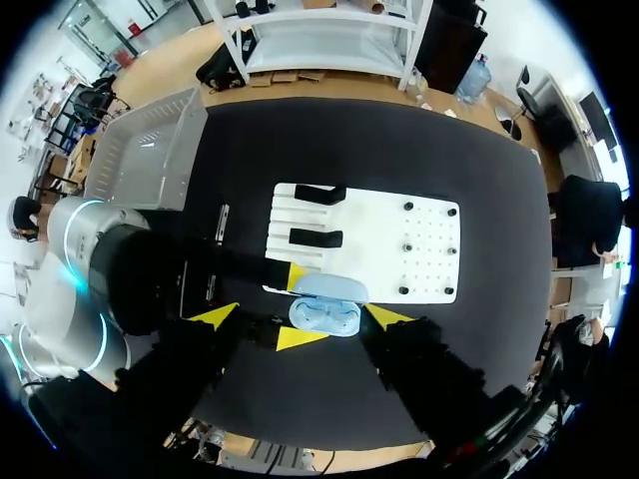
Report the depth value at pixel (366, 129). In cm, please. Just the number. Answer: 31.8
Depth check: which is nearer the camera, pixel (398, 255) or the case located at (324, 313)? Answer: case located at (324, 313)
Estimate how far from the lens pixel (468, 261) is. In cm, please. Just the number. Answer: 27.0
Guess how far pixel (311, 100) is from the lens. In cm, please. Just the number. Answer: 33.8
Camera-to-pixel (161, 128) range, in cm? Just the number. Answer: 37.0
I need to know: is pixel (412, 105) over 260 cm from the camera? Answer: no
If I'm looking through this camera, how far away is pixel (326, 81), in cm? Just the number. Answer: 119.0
